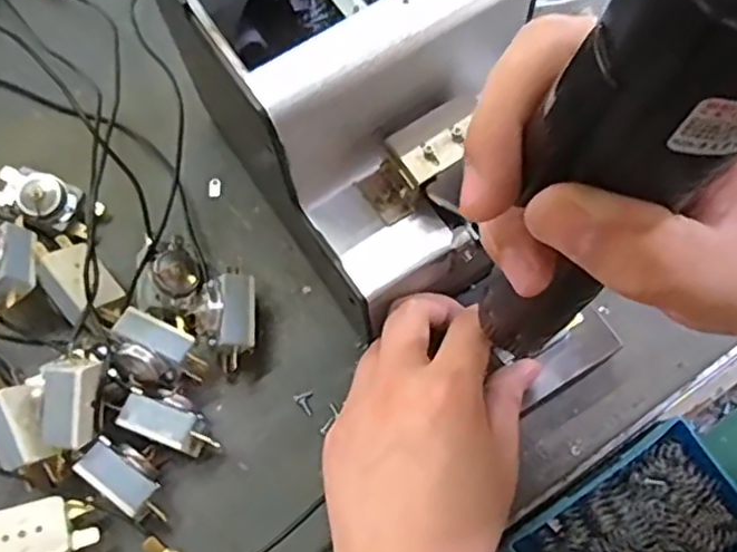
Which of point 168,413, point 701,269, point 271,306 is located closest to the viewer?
point 701,269

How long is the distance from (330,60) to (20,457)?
230 mm

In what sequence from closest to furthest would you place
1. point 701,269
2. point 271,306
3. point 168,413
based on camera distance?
1. point 701,269
2. point 168,413
3. point 271,306

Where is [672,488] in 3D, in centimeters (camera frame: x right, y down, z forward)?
(15.4, 10.8, 35.2)

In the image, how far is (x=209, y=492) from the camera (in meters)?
0.353

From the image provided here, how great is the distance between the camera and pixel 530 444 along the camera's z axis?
1.152 ft

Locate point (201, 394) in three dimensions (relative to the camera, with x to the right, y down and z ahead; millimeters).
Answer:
(-89, 63, 371)

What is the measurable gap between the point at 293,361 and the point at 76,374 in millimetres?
109

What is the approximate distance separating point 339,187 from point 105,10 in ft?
0.762

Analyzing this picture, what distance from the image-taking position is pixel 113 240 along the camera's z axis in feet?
1.341

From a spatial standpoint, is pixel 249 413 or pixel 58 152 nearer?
pixel 249 413

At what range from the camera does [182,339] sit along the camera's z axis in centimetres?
35.3

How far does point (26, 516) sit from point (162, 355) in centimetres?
9.6

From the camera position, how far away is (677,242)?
6.07 inches

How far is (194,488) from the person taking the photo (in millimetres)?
353

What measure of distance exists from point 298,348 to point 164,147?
0.148 meters

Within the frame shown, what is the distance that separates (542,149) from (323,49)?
0.436 ft

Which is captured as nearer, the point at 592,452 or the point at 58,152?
the point at 592,452

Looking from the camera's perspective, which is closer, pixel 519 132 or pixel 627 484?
pixel 519 132

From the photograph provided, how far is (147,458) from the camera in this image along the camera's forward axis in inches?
13.53

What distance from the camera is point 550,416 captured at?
354mm

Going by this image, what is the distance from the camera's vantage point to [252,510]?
35.2 cm

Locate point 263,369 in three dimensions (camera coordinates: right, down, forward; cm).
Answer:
(-5.7, 5.1, 37.7)
